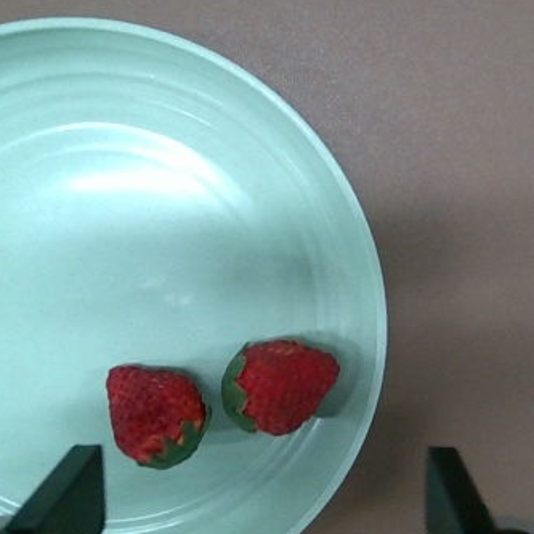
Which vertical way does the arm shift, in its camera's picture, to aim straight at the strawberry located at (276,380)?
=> Up, as the camera sees it.
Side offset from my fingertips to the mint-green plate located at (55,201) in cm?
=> Close to 7.5cm left.
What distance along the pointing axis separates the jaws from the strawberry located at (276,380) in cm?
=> The strawberry located at (276,380): 3.7cm.
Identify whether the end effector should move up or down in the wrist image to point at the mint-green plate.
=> Go up to aim at the mint-green plate.
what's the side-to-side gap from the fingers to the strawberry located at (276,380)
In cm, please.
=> 0.1cm right.
